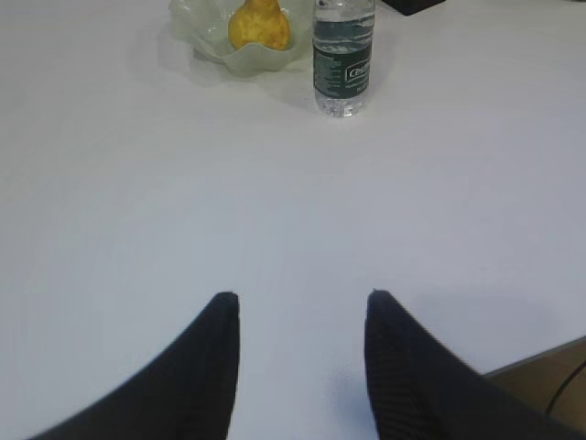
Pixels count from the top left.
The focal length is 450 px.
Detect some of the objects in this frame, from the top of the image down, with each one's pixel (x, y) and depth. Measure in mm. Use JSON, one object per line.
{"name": "yellow pear", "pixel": [264, 22], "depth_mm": 535}
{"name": "pale green bowl", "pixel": [203, 25], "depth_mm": 612}
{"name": "clear plastic water bottle", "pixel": [342, 38], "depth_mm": 429}

